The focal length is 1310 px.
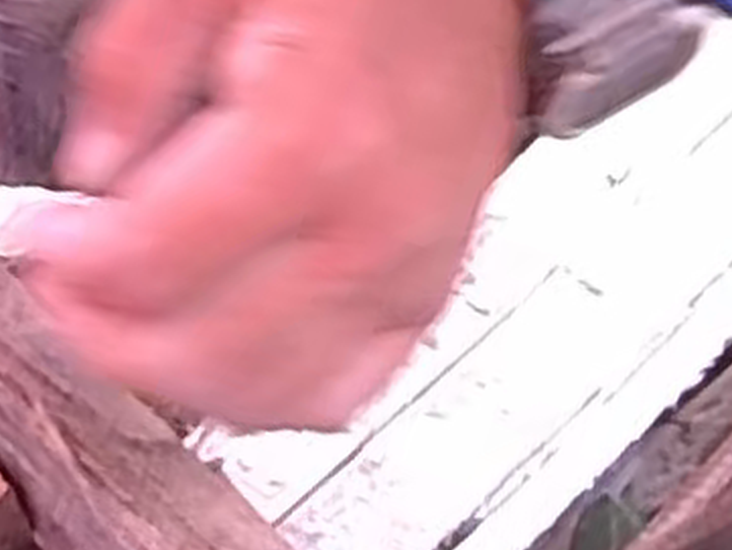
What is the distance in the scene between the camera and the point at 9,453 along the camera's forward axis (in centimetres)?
36.0

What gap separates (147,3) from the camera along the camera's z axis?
0.936 ft

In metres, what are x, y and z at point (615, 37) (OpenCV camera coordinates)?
(0.052, -0.051, 0.295)

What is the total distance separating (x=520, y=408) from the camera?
0.46 meters

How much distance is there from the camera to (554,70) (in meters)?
0.30

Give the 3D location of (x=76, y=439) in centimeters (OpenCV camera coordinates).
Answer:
(-7.4, 4.2, 32.8)

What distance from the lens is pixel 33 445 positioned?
0.34m

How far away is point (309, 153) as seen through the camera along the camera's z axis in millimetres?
250

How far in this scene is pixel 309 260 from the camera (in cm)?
26.0

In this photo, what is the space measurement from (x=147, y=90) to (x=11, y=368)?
96 millimetres

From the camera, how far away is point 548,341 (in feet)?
1.56

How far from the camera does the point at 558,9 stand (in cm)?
29.4

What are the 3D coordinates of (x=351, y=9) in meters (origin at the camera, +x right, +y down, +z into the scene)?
(-0.004, -0.052, 0.261)

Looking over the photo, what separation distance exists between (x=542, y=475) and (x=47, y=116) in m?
0.46
